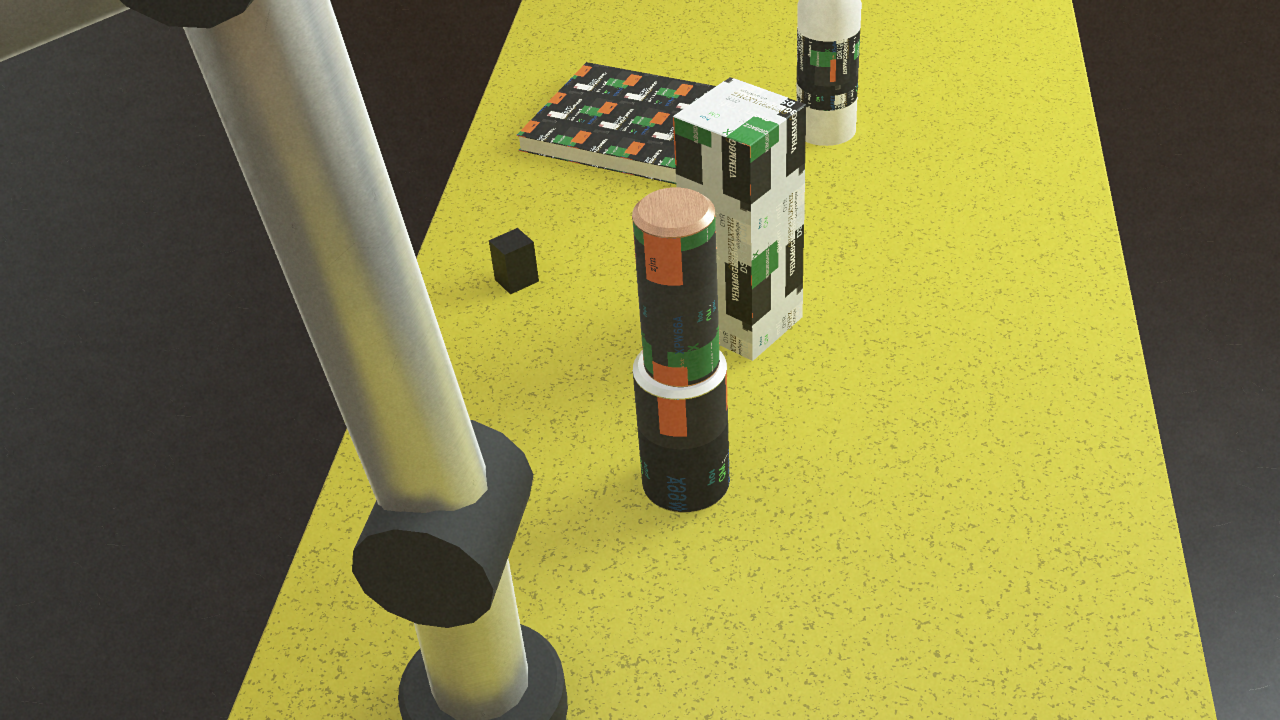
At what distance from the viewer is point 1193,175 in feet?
8.938

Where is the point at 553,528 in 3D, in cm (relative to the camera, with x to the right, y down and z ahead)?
(-6.4, 12.4, 105.8)

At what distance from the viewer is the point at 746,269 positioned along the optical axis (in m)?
1.127

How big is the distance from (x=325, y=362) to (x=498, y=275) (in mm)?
571

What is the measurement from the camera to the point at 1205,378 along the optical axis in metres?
2.298

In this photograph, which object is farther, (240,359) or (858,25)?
(240,359)

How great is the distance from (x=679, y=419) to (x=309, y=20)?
1.521 ft

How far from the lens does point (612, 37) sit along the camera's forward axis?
63.80 inches

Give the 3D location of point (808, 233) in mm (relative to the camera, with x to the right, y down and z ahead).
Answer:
(154, -116, 1316)

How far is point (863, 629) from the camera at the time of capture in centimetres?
97.1

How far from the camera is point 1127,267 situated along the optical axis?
252.5 centimetres

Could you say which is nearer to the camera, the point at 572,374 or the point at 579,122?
the point at 572,374

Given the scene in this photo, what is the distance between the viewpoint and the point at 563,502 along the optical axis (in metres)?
1.078

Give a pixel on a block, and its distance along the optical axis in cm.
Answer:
[514,260], 125.5 cm

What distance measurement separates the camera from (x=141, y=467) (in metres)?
2.290

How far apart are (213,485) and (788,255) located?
137.3cm

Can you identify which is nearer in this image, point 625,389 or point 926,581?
point 926,581

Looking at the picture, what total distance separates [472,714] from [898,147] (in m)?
0.769
